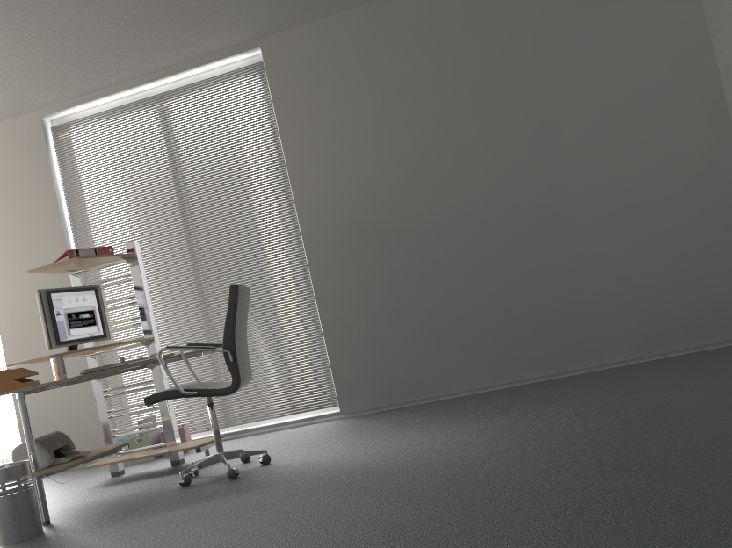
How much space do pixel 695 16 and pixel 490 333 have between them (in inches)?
101

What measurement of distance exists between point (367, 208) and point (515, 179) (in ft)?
3.60

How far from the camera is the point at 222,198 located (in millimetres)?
6176

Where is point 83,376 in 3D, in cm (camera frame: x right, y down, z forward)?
(-150, 54, 410)

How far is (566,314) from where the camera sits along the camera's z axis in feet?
18.1

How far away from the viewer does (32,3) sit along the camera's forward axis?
15.3 feet

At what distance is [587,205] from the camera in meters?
5.50

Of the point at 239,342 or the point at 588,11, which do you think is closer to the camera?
the point at 239,342

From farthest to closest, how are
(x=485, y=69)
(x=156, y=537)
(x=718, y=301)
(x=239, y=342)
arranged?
(x=485, y=69)
(x=718, y=301)
(x=239, y=342)
(x=156, y=537)

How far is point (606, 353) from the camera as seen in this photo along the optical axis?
17.9 feet

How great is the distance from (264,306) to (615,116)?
293cm

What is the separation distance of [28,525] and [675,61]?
16.0ft

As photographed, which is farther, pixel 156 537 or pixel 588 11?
pixel 588 11

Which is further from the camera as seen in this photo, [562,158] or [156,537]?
[562,158]

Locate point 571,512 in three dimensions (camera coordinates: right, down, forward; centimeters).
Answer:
(62, 72, 235)

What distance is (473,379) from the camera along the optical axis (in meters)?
5.67

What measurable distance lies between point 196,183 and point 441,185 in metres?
1.98

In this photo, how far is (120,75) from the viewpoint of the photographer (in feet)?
20.1

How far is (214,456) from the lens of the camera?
4467 mm

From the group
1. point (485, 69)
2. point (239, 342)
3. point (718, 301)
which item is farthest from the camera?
point (485, 69)

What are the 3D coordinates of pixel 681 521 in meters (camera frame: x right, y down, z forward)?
(0.83, 0.65, 2.07)

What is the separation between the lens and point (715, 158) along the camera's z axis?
5319mm

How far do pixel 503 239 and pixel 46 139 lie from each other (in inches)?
152
